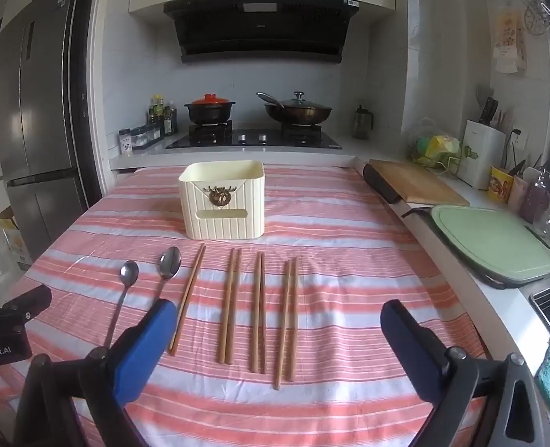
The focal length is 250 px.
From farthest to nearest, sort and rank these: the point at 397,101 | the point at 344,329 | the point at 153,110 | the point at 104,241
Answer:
the point at 153,110 → the point at 397,101 → the point at 104,241 → the point at 344,329

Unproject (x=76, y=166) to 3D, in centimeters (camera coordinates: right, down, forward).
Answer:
(-87.1, -25.2, 80.3)

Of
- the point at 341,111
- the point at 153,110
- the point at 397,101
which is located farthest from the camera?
the point at 341,111

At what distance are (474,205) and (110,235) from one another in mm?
974

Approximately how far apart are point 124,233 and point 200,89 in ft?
3.657

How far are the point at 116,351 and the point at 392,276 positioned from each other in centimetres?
41.6

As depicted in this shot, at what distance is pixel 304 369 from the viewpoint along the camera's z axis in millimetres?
248

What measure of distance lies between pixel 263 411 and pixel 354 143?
1.175 metres

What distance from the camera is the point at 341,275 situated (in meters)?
0.391

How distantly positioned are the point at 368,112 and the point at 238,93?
736 mm

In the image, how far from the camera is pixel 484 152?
24.41 inches

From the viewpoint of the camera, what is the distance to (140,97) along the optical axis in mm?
1041

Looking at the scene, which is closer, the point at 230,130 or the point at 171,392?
the point at 171,392

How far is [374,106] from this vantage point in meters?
1.138

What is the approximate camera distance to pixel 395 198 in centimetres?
56.1

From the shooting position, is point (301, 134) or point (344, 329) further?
point (301, 134)

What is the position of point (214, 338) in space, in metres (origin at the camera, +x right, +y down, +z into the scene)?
(-0.077, 0.145, 0.283)

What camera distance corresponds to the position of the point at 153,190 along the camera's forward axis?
2.244 ft

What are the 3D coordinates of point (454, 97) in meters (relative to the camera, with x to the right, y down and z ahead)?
(0.716, -0.507, 0.696)

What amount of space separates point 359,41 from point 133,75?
125.4 cm

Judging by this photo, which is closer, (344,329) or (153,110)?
(344,329)

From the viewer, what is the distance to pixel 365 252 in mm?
447

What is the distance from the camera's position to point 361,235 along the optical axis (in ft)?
1.634
